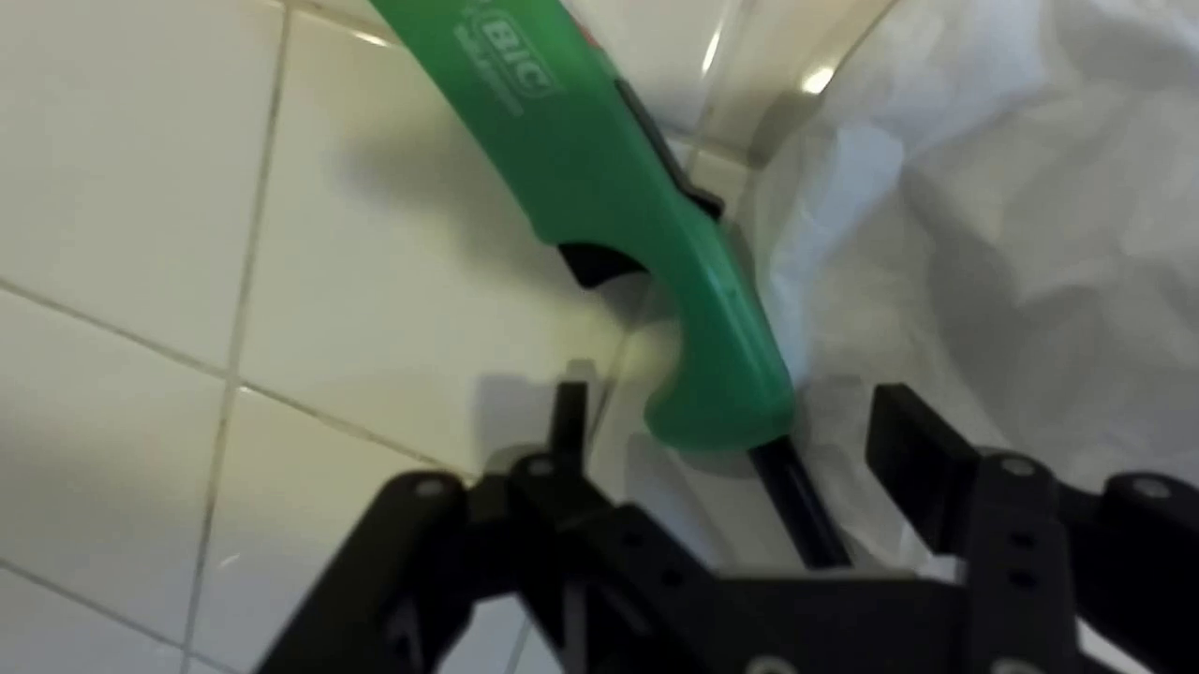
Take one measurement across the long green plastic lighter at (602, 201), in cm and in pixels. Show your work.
Actual size ≈ 3.3 cm
Edge pixels: (542, 241), (662, 163)
Size in pixels = √((662 − 542)² + (241 − 163)²) = 143 px
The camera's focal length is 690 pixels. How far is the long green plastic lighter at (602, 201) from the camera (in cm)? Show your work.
Distance from the camera = focal length × actual size / size in pixels = 690 × 3.3 / 143 = 15.9 cm
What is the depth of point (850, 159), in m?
0.147
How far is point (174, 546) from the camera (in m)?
0.232
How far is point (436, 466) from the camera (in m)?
0.202
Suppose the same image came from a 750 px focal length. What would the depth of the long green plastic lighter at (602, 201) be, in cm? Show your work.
Distance from the camera = focal length × actual size / size in pixels = 750 × 3.3 / 143 = 17.3 cm
